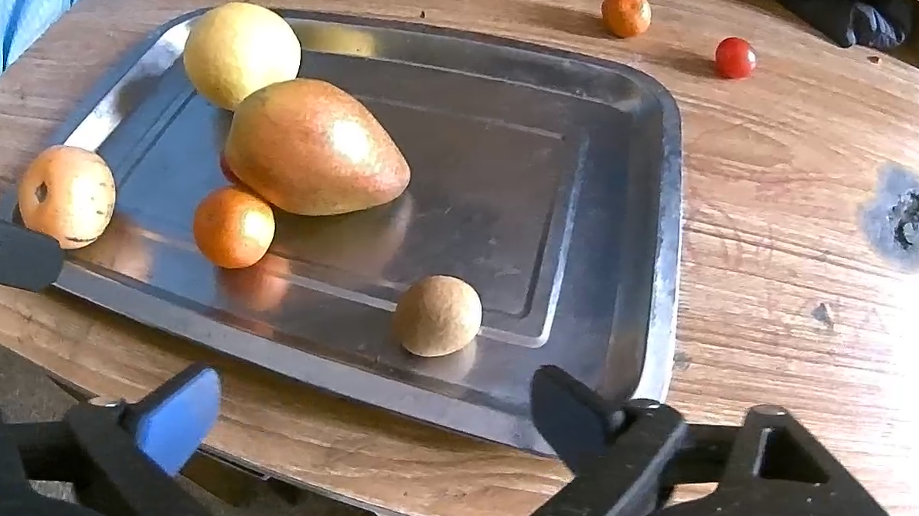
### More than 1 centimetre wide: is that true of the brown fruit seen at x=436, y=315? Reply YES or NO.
YES.

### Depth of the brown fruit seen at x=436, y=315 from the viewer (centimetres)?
Approx. 18.1 centimetres.

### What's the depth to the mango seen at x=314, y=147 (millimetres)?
Approx. 203 millimetres.

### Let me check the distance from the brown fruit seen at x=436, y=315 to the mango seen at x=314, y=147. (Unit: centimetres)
Approx. 7.3 centimetres.

